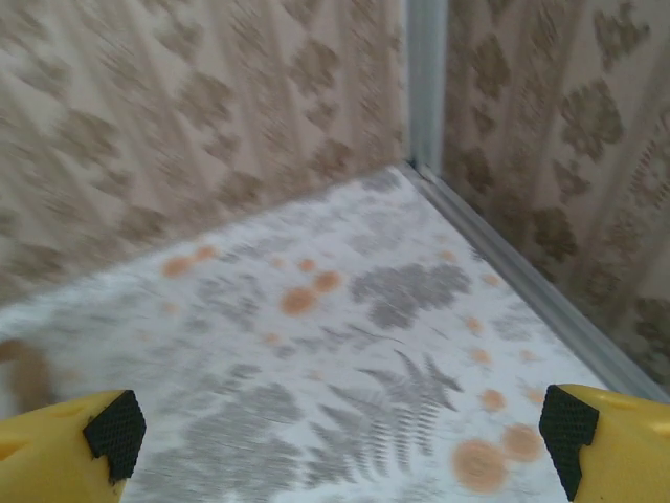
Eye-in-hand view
range to the spot at pixel (372,197) (centimetres): 57.2
the spot at pixel (119,434) observed depth (centimetres): 8.4
range to the spot at pixel (561,418) (centimetres): 8.8
depth to the spot at pixel (333,450) (centimetres): 34.4
